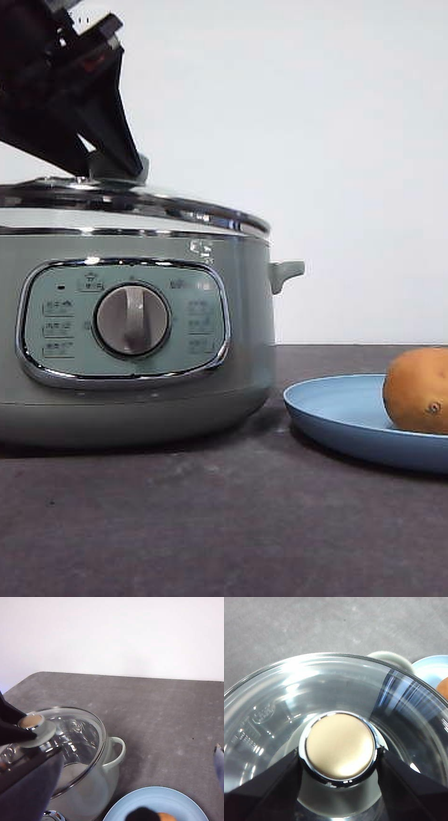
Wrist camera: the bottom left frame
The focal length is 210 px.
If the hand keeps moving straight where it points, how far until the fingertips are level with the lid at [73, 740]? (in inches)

approx. 12.9 in

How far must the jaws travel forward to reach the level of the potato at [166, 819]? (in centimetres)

approx. 15.0 cm

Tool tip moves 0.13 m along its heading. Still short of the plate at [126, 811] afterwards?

yes

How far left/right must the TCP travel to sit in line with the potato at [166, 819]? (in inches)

right: 1.8 in

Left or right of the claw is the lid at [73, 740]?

left

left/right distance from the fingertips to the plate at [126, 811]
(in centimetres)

left: 2.4 cm

